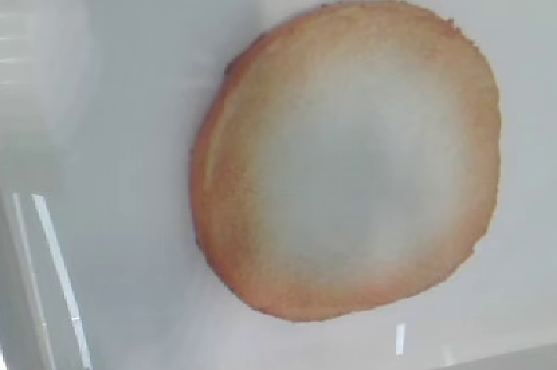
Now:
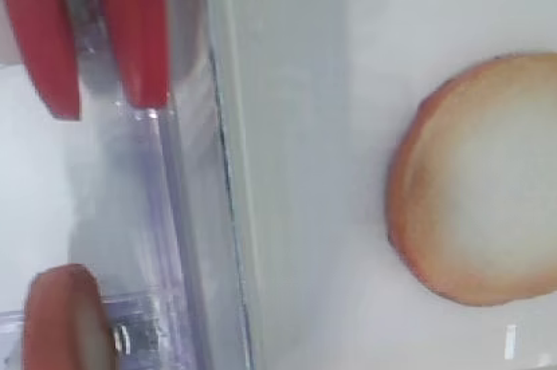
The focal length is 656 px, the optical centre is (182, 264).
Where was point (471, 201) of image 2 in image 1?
[293, 196]
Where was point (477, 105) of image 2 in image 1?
[295, 70]
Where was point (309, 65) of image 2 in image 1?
[71, 9]
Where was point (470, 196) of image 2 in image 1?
[291, 190]
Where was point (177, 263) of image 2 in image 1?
out of view
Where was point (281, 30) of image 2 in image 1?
out of view
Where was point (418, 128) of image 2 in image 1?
[222, 100]
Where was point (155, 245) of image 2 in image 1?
out of view
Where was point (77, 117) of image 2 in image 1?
out of view
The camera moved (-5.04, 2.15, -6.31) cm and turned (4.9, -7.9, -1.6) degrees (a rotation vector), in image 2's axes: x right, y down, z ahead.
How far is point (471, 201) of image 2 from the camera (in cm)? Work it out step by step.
Match in image 1: (293, 196)
Lens distortion: small
Without the rotation = (293, 196) rotated by (-4.9, 7.9, 1.6) degrees = (389, 256)
Disparity in x = 389 - 471 = -82 px
Pixels from centre = 389 - 182 = 207 px
Depth = (focal length × move right - pixels from centre × move ahead) / disparity = (656 × (-5.04) - 207 × (-6.31)) / (-82) = (-3306.24 - (-1306.17)) / (-82) = -2000.07 / (-82) = 24.4 cm
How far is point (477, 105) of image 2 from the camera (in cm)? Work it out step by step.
Match in image 1: (295, 70)
Lens distortion: small
Without the rotation = (295, 70) rotated by (-4.9, 7.9, 1.6) degrees = (392, 129)
Disparity in x = 392 - 477 = -85 px
Pixels from centre = 392 - 182 = 210 px
Depth = (focal length × move right - pixels from centre × move ahead) / disparity = (656 × (-5.04) - 210 × (-6.31)) / (-85) = (-3306.24 - (-1325.1)) / (-85) = -1981.14 / (-85) = 23.3 cm
